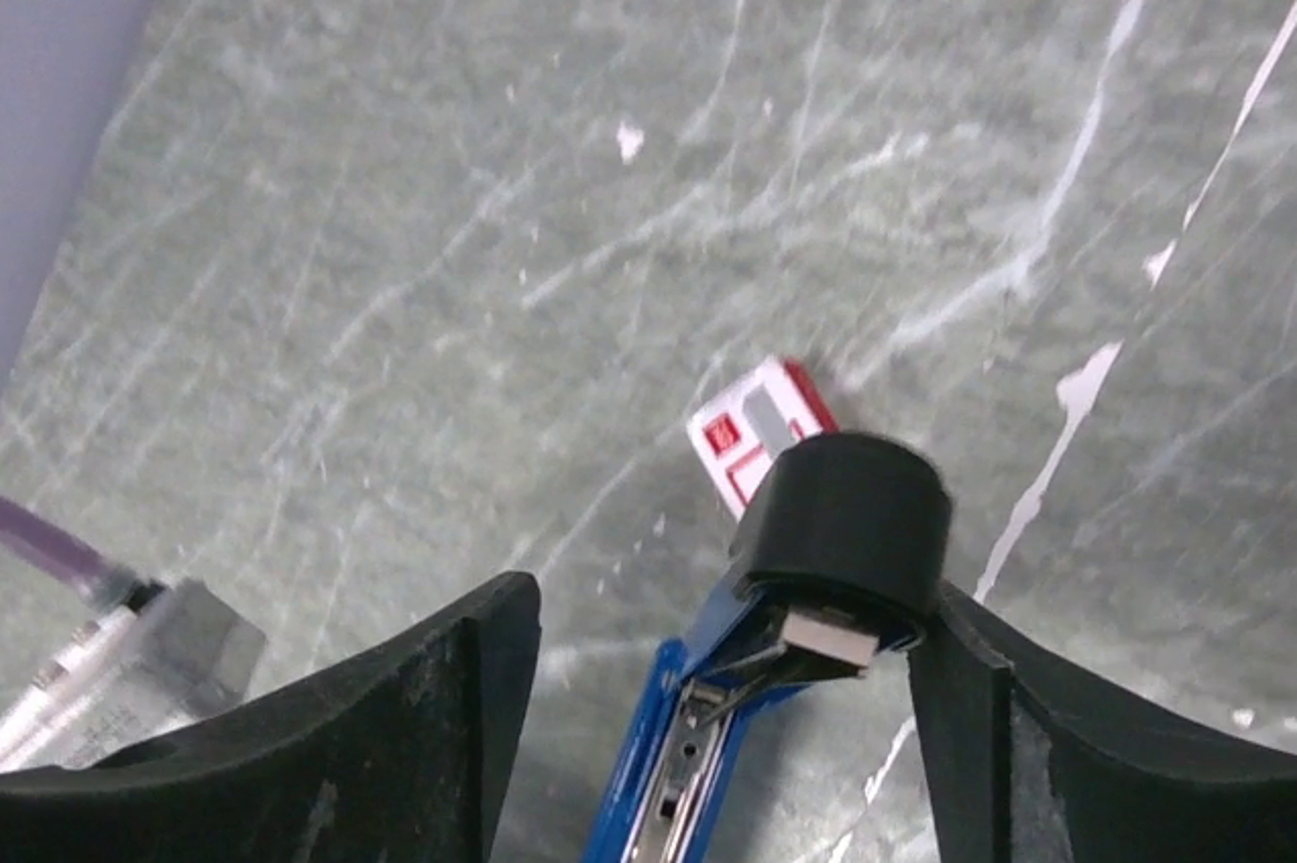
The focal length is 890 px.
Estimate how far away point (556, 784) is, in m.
0.297
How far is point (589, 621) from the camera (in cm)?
29.8
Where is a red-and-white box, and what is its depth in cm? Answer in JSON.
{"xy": [766, 412], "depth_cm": 26.0}
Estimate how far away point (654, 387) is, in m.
0.296
